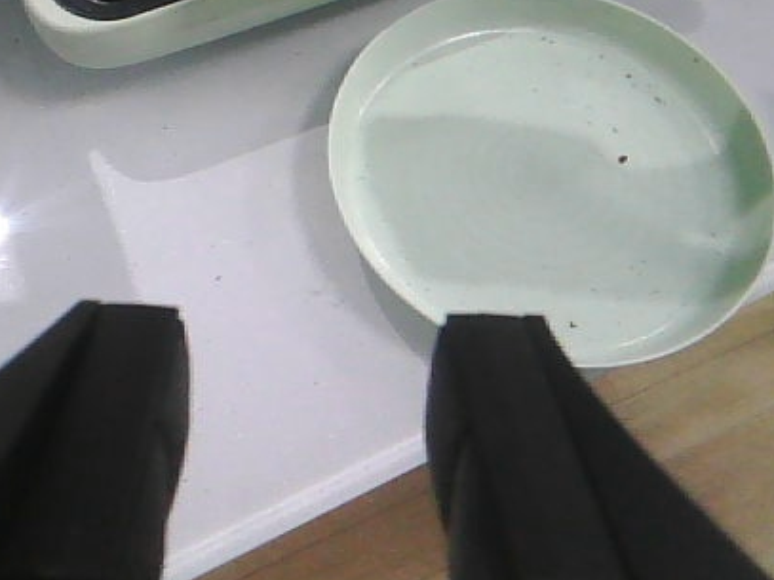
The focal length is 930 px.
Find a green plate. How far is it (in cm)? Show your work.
Position in the image: (544, 156)
Edges: (336, 105), (773, 237)
Size in the image = sqrt((773 - 336)^2 + (237 - 105)^2) = 457 px
True size ≈ 18.5 cm
Distance = focal length * true size / size in the image = 930 * 18.5 / 457 = 37.6 cm
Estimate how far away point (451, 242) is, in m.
0.38
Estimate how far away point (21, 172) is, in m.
0.41
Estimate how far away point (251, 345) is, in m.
0.37
